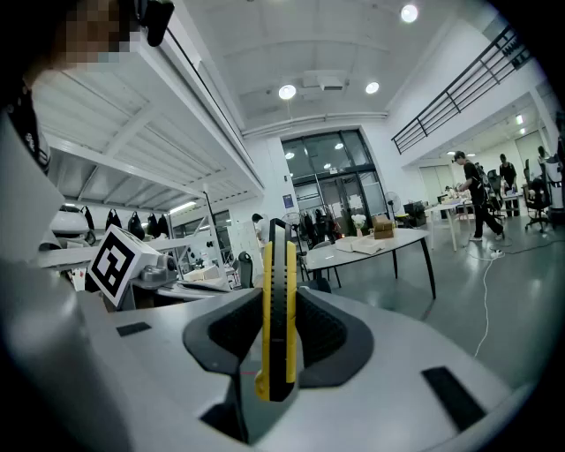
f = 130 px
Which is nearer to the camera, would you say: pixel <244, 163> or pixel <238, 252>? -> Pixel <244, 163>.
The yellow-and-black utility knife vs pixel <336, 246>: is the first one farther from the camera? -> No.
Can you estimate how far pixel <386, 196> is from pixel <382, 244>? -> 4.65 metres.
